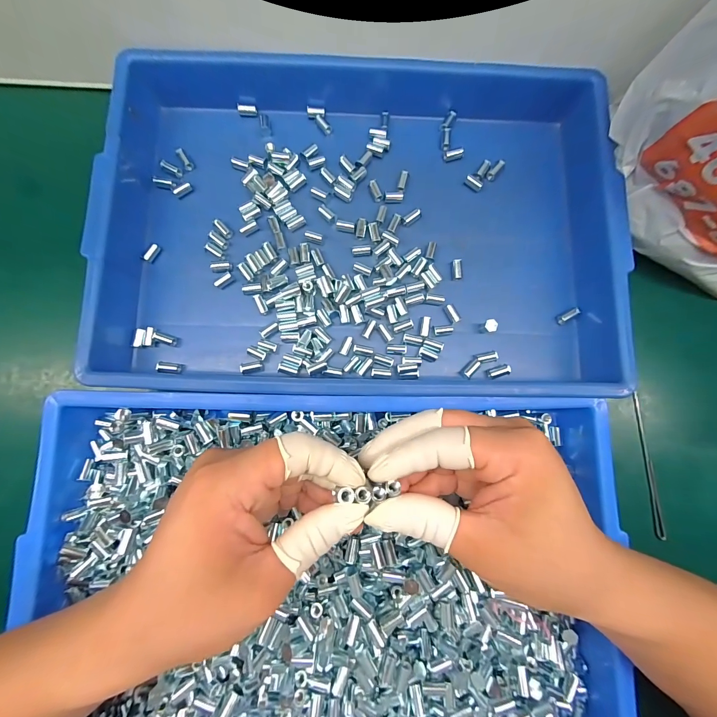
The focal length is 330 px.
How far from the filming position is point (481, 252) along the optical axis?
0.995 ft

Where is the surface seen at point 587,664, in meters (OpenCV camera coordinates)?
(0.176, 0.235, 0.250)

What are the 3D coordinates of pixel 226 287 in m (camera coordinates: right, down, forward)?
(-0.118, -0.063, 0.291)

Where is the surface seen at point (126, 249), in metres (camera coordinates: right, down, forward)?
(-0.195, -0.091, 0.275)

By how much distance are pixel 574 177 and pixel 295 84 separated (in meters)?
0.28

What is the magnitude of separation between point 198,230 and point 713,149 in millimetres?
383

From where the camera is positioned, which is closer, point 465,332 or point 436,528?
point 436,528

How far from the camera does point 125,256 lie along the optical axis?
27.6 cm

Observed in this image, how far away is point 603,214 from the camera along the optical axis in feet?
0.89

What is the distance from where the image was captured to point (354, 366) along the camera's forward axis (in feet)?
0.92

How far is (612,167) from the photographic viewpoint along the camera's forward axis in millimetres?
272

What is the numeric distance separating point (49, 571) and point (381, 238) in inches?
14.01

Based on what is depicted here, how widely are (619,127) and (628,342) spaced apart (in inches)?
6.83

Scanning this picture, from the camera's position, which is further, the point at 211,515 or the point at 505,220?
the point at 505,220

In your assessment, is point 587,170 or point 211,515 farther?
point 587,170

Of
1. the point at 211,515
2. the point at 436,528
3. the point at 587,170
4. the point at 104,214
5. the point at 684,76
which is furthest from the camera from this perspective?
the point at 587,170

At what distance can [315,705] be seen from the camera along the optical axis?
0.738 feet

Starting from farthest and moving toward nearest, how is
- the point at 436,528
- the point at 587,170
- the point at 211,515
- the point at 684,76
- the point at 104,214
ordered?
the point at 587,170, the point at 104,214, the point at 684,76, the point at 436,528, the point at 211,515

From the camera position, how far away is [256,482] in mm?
151

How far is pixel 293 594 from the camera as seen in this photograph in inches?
9.46

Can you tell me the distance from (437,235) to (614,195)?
143 millimetres

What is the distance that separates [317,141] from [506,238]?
19.9cm

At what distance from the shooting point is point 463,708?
230 mm
